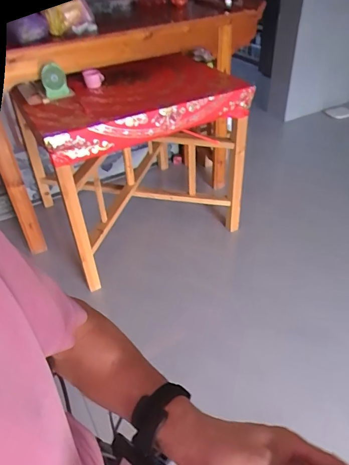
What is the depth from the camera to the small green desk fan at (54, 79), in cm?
165.5
